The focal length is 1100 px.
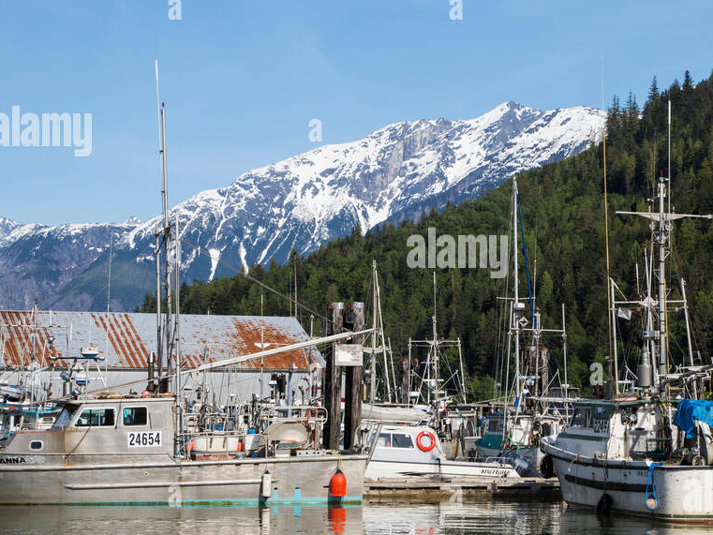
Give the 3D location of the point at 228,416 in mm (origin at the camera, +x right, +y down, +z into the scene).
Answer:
(-6284, 7347, 54750)

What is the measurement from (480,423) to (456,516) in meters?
45.8

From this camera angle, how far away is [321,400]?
43.1 meters

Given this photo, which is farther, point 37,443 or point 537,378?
point 537,378

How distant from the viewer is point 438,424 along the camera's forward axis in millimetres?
61180

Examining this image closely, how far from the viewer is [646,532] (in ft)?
84.7

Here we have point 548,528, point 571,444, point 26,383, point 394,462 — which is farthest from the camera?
point 26,383

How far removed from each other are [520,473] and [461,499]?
33.9ft

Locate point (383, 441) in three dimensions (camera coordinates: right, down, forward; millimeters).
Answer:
(1013, 6482, 40792)

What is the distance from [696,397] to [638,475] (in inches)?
373

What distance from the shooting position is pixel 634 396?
31.6 meters

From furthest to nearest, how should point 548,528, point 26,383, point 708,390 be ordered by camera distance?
point 26,383, point 708,390, point 548,528

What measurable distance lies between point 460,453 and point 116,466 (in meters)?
33.2

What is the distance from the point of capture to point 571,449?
3443 cm

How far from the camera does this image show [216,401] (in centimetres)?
6989

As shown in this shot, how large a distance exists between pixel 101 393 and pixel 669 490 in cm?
1581

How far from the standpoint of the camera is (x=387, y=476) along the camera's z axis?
40.3 meters

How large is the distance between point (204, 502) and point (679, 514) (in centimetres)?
1325

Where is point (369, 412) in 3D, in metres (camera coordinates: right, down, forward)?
(0.62, 6.81, 51.49)

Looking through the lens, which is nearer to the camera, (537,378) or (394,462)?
(394,462)

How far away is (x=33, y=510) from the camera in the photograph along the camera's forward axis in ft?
101

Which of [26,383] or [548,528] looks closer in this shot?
[548,528]

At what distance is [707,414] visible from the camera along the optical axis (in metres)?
27.6
